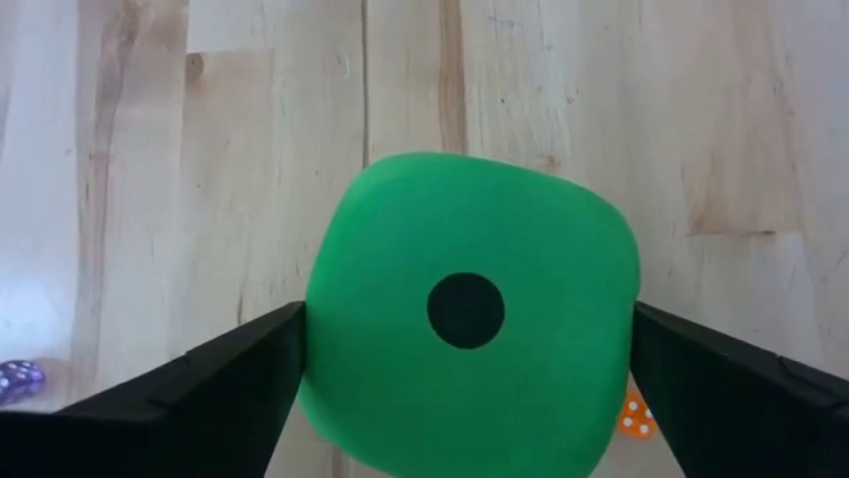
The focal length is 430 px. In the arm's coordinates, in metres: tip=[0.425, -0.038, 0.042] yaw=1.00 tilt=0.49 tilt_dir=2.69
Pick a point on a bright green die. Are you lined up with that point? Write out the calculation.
Bright green die: pixel (475, 279)
Where the gripper would land: (467, 317)
Gap right in the image ~ 0.002 m
Gap up in the image ~ 0.008 m
Image right, in the arm's axes = (cos(yaw), sin(yaw)) = (cos(1.00), sin(1.00)) = (0.540, 0.841)
Image up, in the arm's axes = (-sin(yaw), cos(yaw)) = (-0.841, 0.540)
Move = gap right * image right + gap up * image up = 0.002 * (0.540, 0.841) + 0.008 * (-0.841, 0.540) = (-0.006, 0.006) m
New position = tip + move = (0.425, -0.038) + (-0.006, 0.006) = (0.419, -0.032) m
Length of the move = sqrt((-0.006)**2 + 0.006**2) = 0.008 m
Lined up (within 0.02 m)? 0.008 < 0.02, so yes
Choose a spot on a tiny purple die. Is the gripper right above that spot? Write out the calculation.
Tiny purple die: pixel (21, 376)
Where the gripper would land: (467, 317)
Gap right in the image ~ -0.181 m
Gap up in the image ~ -0.026 m
Image right, in the arm's axes = (cos(yaw), sin(yaw)) = (cos(1.00), sin(1.00)) = (0.540, 0.841)
Image up, in the arm's axes = (-sin(yaw), cos(yaw)) = (-0.841, 0.540)
Move = gap right * image right + gap up * image up = -0.181 * (0.540, 0.841) + (-0.026) * (-0.841, 0.540) = (-0.076, -0.166) m
New position = tip + move = (0.425, -0.038) + (-0.076, -0.166) = (0.349, -0.204) m
Length of the move = sqrt((-0.076)**2 + (-0.166)**2) = 0.183 m
Lined up (within 0.02 m)? 0.183 >= 0.02, so no
